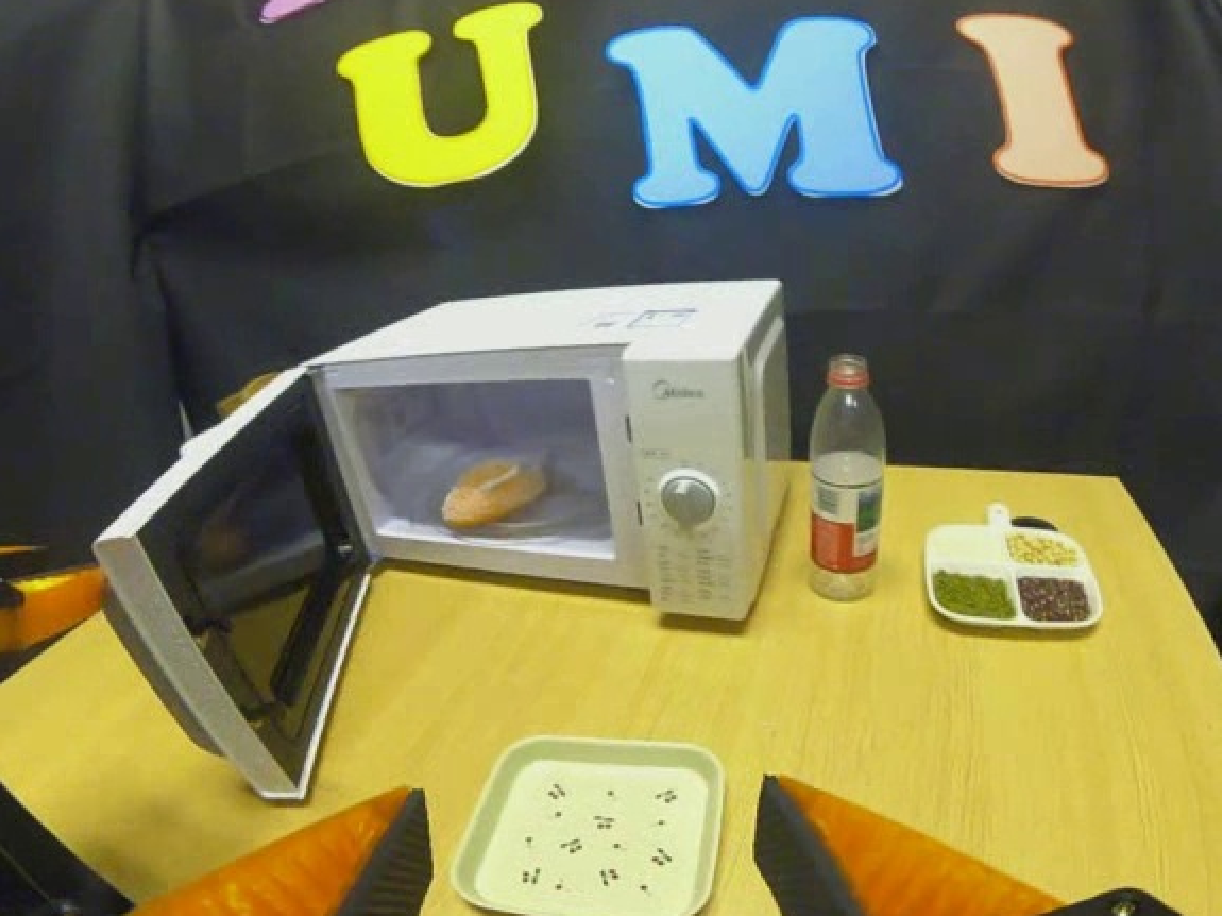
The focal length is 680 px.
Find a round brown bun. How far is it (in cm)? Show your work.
Pixel: (494, 489)
Edge pixels: (443, 504), (544, 479)
Span in pixels = sqrt((544 - 443)**2 + (504 - 479)**2) = 104 px
Actual span ~ 10.6 cm
Distance from the camera = focal length * actual span / span in pixels = 680 * 10.6 / 104 = 69.3 cm
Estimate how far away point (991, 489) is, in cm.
64.0
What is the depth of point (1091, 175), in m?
0.515
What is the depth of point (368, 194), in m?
0.840
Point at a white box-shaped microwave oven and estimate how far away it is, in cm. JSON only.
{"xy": [576, 436], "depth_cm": 65.1}
